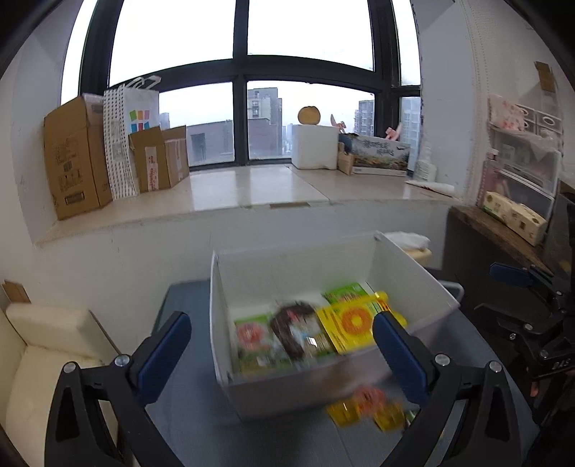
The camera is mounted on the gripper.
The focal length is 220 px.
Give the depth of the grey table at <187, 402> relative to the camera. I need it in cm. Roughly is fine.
Its depth is about 22 cm.

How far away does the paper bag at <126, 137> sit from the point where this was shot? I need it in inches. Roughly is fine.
It's about 20 in away.

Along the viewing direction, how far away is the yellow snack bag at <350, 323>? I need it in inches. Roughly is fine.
I'd estimate 12 in.

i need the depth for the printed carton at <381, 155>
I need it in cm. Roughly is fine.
It's about 77 cm away.

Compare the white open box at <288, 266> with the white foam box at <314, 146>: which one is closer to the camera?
The white open box is closer.

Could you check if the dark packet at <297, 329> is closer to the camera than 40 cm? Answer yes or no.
yes

